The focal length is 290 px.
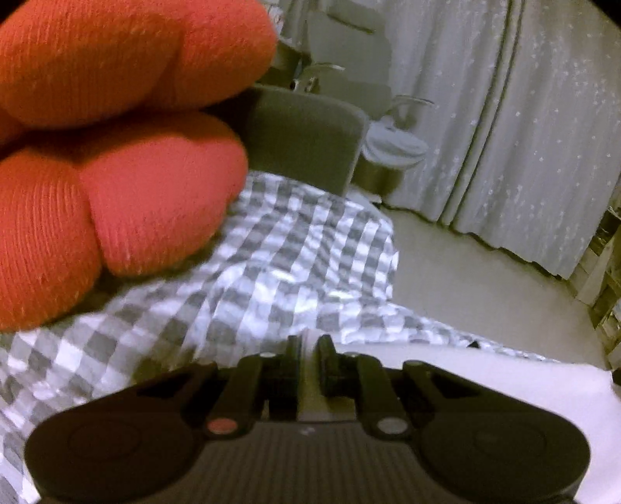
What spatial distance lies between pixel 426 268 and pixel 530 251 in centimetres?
96.9

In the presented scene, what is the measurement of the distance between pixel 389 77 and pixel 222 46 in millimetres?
1366

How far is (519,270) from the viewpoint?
142.7 cm

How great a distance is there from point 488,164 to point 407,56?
2.306 feet

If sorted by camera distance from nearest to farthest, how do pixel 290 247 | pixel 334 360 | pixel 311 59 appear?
1. pixel 334 360
2. pixel 290 247
3. pixel 311 59

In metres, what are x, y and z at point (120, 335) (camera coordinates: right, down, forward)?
(-0.104, 0.034, 0.137)

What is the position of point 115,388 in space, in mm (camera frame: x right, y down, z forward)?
(-97, 59, 117)

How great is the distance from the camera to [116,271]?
5.83 inches

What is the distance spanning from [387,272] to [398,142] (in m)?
0.80

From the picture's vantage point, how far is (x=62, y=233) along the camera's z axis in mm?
112

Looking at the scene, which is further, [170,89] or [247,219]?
[247,219]

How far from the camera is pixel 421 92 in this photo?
117.4cm

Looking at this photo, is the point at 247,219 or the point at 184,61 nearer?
the point at 184,61

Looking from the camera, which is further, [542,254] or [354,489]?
[542,254]

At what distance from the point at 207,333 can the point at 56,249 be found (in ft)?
0.32

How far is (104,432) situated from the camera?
0.05 meters

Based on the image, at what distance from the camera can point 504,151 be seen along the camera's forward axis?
3.885ft

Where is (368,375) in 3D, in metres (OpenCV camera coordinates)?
(0.019, 0.031, 0.084)

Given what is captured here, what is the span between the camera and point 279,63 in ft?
3.19

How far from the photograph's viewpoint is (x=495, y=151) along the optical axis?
3.917ft

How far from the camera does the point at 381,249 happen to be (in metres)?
0.35

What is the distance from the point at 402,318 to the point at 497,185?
1.55 meters

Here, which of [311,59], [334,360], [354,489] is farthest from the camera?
[311,59]
